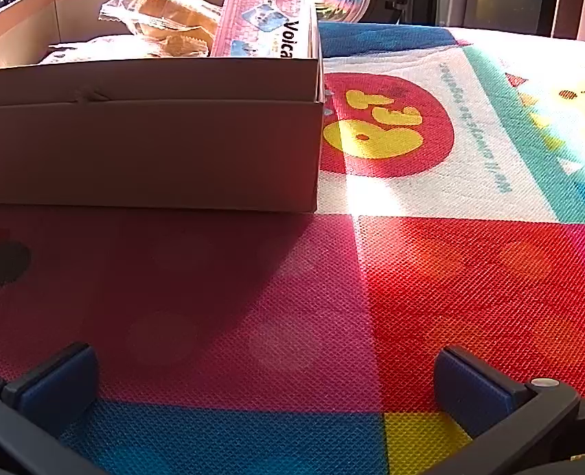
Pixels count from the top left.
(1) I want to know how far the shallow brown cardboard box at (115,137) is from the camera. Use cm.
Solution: I'd say 19.8 cm.
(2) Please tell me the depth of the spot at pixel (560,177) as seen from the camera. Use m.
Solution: About 0.255 m.
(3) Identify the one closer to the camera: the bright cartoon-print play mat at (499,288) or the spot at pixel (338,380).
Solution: Pretty sure it's the spot at pixel (338,380).
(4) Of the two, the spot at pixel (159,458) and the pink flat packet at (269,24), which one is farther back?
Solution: The pink flat packet at (269,24), by depth.
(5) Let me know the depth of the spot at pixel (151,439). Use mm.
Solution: It's about 136 mm away.
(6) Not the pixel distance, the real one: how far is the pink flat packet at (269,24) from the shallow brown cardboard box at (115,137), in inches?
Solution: The distance is about 4.3 in.
